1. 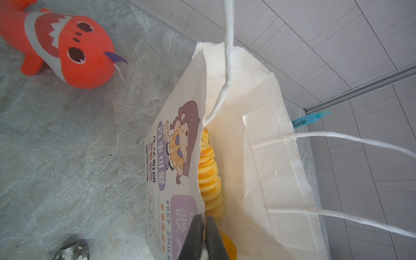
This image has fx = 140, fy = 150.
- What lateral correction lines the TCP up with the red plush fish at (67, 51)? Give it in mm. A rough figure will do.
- left: 214 mm
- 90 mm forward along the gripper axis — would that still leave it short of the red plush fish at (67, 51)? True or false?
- true
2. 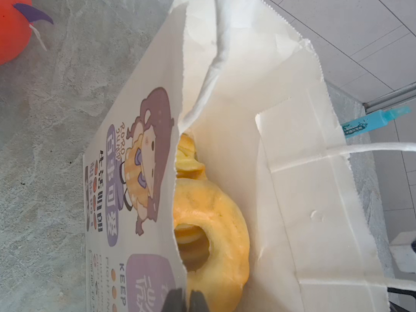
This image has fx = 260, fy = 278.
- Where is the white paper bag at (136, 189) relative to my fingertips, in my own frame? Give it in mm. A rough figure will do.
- left: 24 mm, then up: 7 mm, then forward: 57 mm
